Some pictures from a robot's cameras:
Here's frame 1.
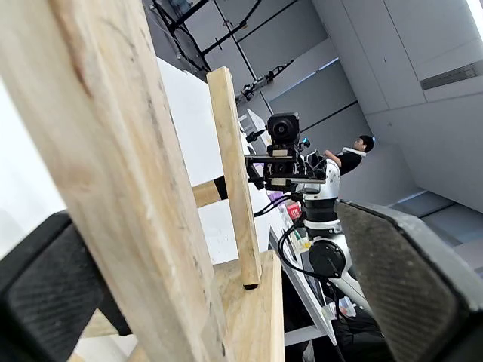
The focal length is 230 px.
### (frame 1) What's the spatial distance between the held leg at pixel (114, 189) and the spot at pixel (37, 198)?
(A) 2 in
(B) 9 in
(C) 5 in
B

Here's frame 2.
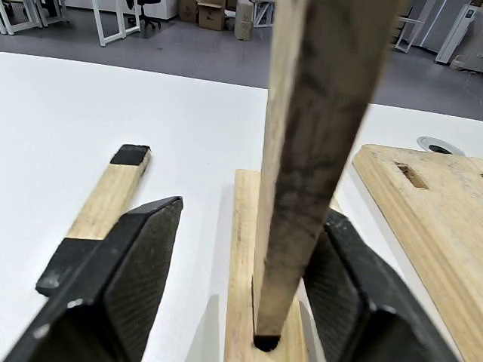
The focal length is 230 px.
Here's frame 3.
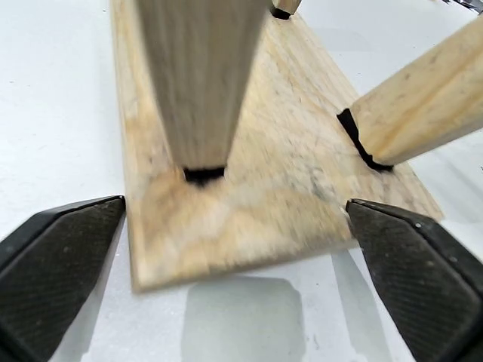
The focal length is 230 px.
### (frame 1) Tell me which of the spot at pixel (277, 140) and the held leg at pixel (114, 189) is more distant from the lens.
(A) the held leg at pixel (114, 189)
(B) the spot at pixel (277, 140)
B

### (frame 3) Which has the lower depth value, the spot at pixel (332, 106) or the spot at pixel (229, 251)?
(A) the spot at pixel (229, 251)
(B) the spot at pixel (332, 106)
A

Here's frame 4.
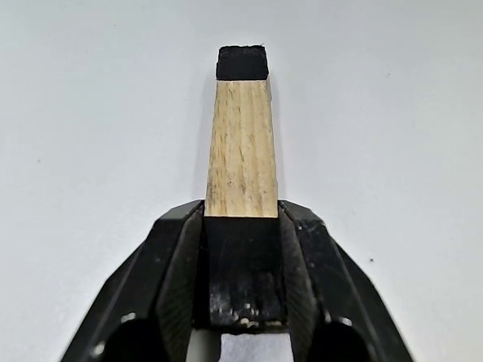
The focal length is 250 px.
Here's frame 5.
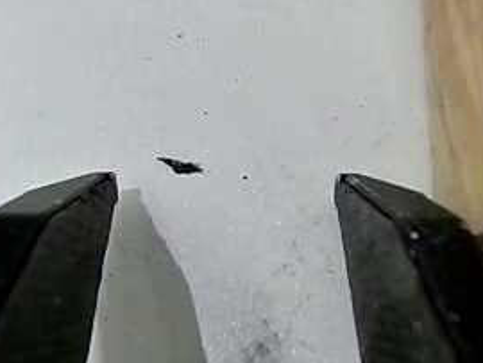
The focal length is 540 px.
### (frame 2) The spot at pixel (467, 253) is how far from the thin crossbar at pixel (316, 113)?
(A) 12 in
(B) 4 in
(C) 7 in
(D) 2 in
C

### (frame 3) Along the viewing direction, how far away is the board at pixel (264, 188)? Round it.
4 in

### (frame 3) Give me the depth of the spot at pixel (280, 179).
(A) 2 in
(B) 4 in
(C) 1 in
B

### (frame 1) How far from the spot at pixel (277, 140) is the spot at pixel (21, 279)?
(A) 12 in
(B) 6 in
A

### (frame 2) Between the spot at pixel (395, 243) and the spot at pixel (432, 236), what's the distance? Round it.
1 in

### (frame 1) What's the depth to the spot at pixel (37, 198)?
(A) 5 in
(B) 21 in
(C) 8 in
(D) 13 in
C

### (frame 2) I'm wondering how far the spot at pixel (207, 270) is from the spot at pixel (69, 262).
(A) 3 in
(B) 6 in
A

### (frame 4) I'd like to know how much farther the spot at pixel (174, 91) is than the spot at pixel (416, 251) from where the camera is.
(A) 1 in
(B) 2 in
B

